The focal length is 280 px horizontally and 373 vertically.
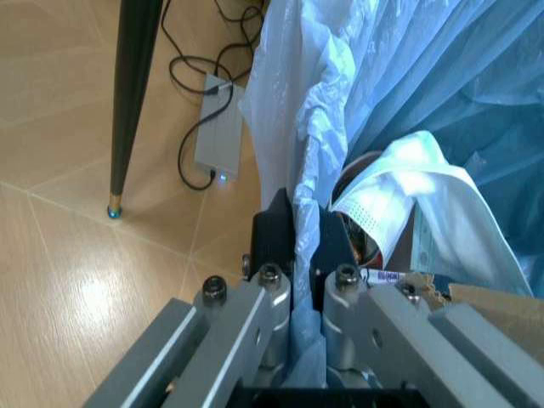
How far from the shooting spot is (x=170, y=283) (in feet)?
2.292

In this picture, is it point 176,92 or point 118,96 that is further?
point 176,92

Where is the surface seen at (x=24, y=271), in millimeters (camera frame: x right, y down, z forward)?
(-535, 105, 589)

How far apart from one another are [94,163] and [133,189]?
10.7 centimetres

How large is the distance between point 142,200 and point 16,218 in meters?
0.260

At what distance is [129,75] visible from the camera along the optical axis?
40.3 centimetres

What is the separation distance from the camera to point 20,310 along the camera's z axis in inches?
22.44

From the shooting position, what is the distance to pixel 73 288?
0.616m

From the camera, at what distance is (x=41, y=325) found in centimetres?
57.6

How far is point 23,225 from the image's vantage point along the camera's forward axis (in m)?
0.609

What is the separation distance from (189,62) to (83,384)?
72.8 centimetres

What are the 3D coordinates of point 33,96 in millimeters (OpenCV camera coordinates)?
(-602, -211, 688)

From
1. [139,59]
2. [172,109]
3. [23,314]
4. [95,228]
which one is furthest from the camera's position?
[172,109]

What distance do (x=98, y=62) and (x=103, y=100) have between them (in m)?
0.097

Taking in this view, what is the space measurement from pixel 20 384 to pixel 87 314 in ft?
0.451

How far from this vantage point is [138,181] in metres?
0.735

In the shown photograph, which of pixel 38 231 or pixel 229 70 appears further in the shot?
pixel 229 70

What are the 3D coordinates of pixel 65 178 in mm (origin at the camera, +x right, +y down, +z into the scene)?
(-506, -54, 668)

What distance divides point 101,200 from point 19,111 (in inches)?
9.94

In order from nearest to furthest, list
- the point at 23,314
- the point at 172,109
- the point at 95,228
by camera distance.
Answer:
the point at 23,314 < the point at 95,228 < the point at 172,109

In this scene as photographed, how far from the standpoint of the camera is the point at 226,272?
0.762 metres

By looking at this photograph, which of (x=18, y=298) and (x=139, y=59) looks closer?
(x=139, y=59)

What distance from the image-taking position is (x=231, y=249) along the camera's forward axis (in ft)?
2.575
